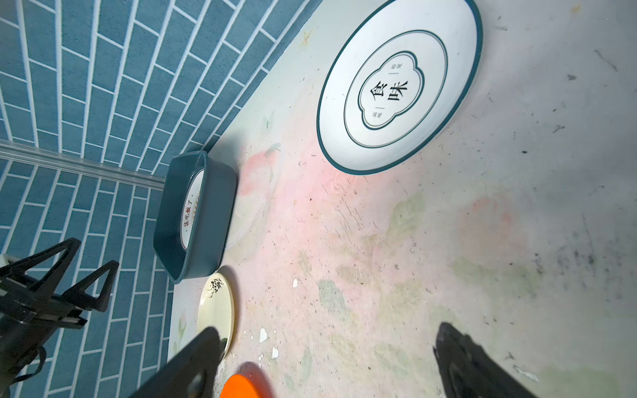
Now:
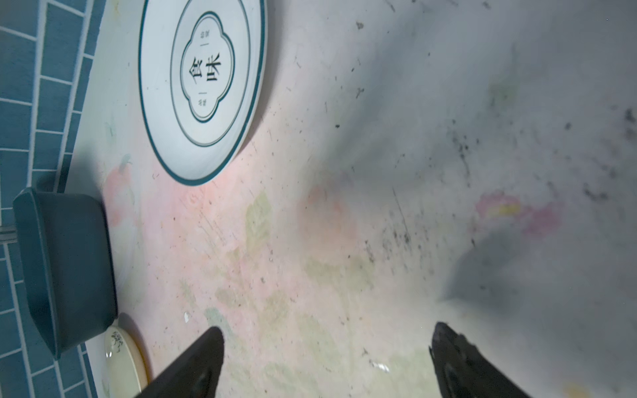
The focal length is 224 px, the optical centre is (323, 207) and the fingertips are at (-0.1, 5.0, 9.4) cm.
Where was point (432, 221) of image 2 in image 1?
[629, 249]
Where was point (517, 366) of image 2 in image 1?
out of view
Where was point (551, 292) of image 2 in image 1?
out of view
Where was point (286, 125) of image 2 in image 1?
[463, 144]
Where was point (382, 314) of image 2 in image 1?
[542, 324]
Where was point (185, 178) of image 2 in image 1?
[346, 168]
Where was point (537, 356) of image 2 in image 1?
out of view
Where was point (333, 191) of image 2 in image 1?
[506, 204]
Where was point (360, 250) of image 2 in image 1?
[527, 260]
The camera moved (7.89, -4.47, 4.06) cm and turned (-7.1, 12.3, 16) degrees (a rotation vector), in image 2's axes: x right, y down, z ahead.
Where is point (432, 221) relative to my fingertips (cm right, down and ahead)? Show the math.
Same point in image 1: (629, 249)
Lens distortion: small
Corrected for the turn = (629, 249) rotated by (7.1, -12.3, -16) degrees = (519, 153)
Parallax in x = 519 - 432 = 87 px
Pixels from centre = 519 - 323 = 196 px
Depth = (focal length * move right - pixels from centre * move ahead) / parallax = (224 * 7.89 - 196 * 4.06) / 87 = (1767.36 - 795.76) / 87 = 971.6 / 87 = 11.2 cm
Right of the camera = (x - centre x) * depth / focal length = (432 - 323) * 11.2 / 224 = 5.5 cm
Down from the camera = (y - centre y) * depth / focal length = (221 - 207) * 11.2 / 224 = 0.7 cm
Offset = (right, down, depth) - fingertips = (5.5, 0.7, 11.2) - (-0.1, 5.0, 9.4) = (5.6, -4.3, 1.8) cm
Between the fingers? no
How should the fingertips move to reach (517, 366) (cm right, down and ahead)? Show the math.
Same point in image 1: out of view, so can't triangulate
Depth: about 9.7 cm
Right of the camera: about 8.5 cm
Down from the camera: about 6.5 cm
Offset = (right, down, depth) - fingertips = (8.5, 6.5, 9.7) - (-0.1, 5.0, 9.4) = (8.6, 1.5, 0.3) cm
Between the fingers? no
